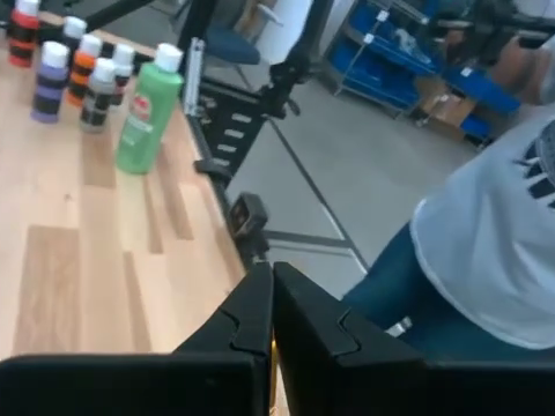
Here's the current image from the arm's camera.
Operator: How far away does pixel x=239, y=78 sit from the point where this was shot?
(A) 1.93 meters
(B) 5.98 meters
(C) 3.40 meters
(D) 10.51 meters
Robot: (C) 3.40 meters
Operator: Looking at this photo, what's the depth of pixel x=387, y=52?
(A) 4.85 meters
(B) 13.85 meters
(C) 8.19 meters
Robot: (A) 4.85 meters
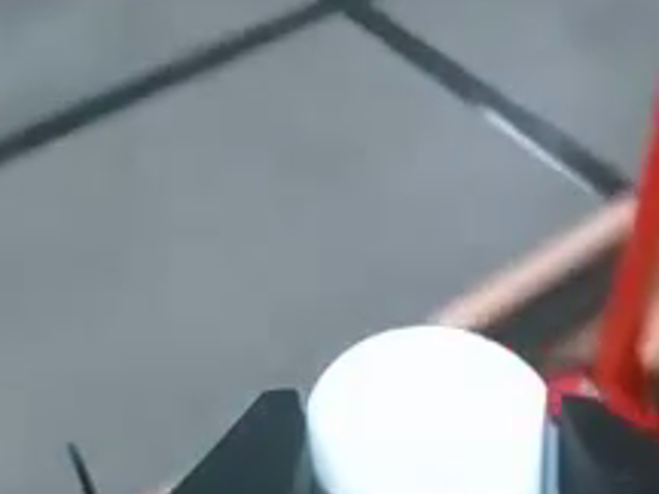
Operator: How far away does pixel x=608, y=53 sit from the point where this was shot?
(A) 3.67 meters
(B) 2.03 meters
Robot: (B) 2.03 meters
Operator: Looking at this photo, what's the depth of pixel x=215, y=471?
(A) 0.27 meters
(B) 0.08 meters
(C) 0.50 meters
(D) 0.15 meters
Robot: (B) 0.08 meters
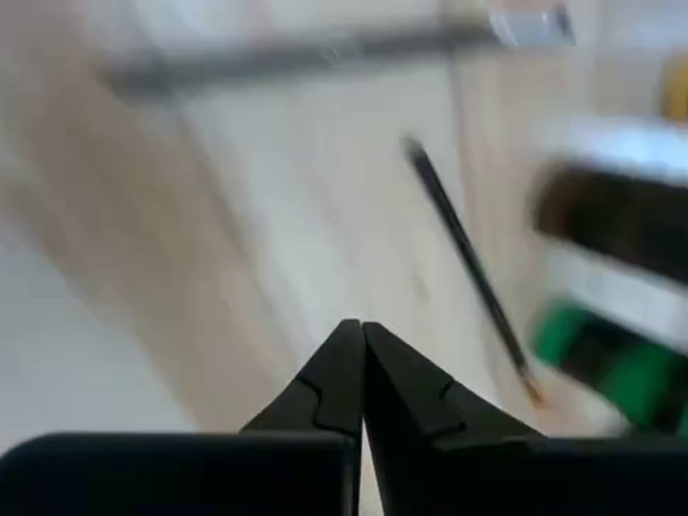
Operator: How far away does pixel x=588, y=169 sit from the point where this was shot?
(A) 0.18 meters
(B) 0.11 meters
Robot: (A) 0.18 meters
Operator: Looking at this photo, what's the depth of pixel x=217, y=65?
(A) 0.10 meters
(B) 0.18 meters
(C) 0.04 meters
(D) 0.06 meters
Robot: (A) 0.10 meters
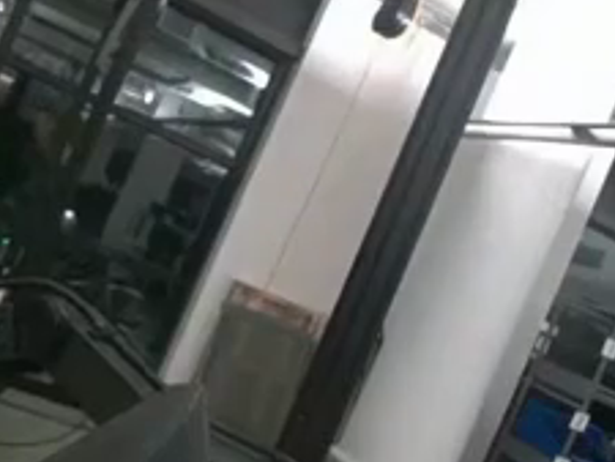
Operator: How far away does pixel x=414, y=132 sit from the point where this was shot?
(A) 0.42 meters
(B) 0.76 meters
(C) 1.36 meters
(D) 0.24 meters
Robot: (B) 0.76 meters
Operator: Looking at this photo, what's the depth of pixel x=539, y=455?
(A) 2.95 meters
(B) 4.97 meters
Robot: (B) 4.97 meters
